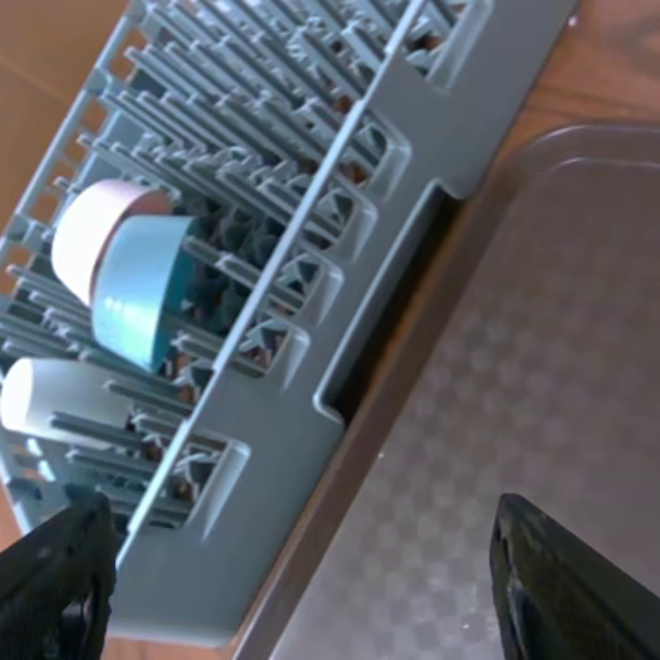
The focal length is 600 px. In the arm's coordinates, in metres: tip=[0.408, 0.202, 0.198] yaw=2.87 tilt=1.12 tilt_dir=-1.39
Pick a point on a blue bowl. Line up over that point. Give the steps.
Blue bowl: pixel (143, 275)
Where the gripper would land: (656, 613)
Gap right in the picture ~ -0.222 m
Gap up in the picture ~ 0.202 m
Picture right, in the arm's axes = (cos(yaw), sin(yaw)) = (cos(2.87), sin(2.87)) = (-0.963, 0.268)
Picture up, in the arm's axes = (-sin(yaw), cos(yaw)) = (-0.268, -0.963)
Move = gap right * picture right + gap up * picture up = -0.222 * (-0.963, 0.268) + 0.202 * (-0.268, -0.963) = (0.160, -0.254) m
New position = tip + move = (0.408, 0.202) + (0.160, -0.254) = (0.568, -0.052) m
Length of the move = sqrt(0.160**2 + (-0.254)**2) = 0.300 m
Lined up already (within 0.02 m)? 0.300 >= 0.02, so no
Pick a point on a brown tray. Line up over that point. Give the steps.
Brown tray: pixel (649, 323)
Where the gripper would land: (656, 613)
Gap right in the picture ~ 0.028 m
Gap up in the picture ~ 0.116 m
Picture right, in the arm's axes = (cos(yaw), sin(yaw)) = (cos(2.87), sin(2.87)) = (-0.963, 0.268)
Picture up, in the arm's axes = (-sin(yaw), cos(yaw)) = (-0.268, -0.963)
Move = gap right * picture right + gap up * picture up = 0.028 * (-0.963, 0.268) + 0.116 * (-0.268, -0.963) = (-0.058, -0.104) m
New position = tip + move = (0.408, 0.202) + (-0.058, -0.104) = (0.350, 0.098) m
Length of the move = sqrt((-0.058)**2 + (-0.104)**2) = 0.119 m
Lined up already (within 0.02 m)? 0.119 >= 0.02, so no
